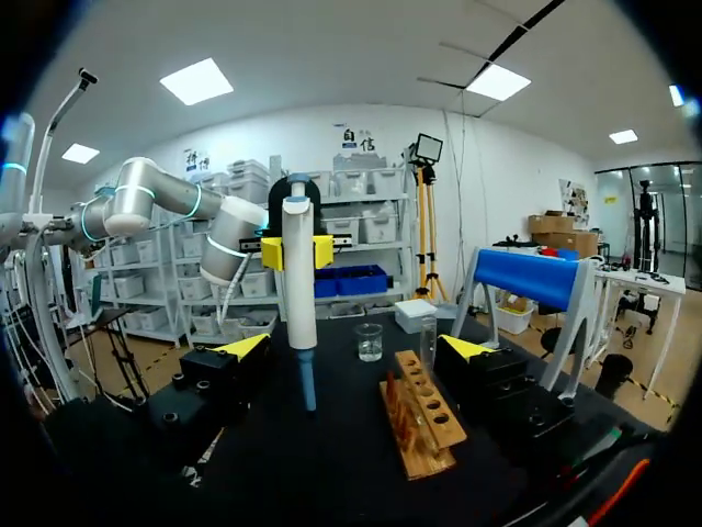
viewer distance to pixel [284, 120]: 229cm
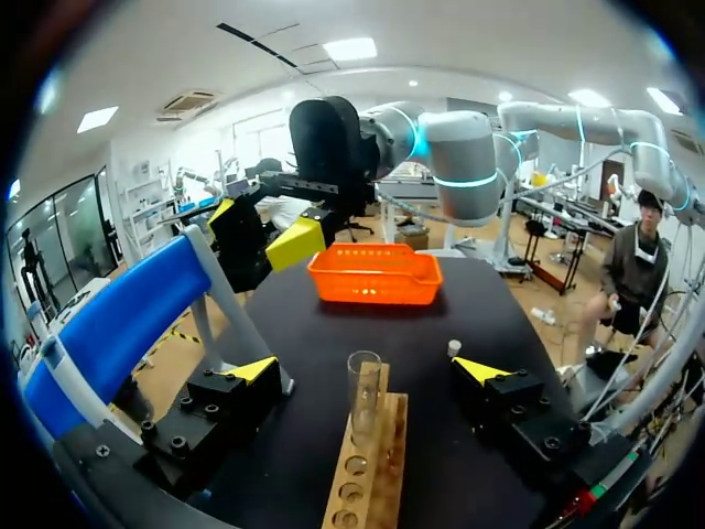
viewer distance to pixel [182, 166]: 177cm
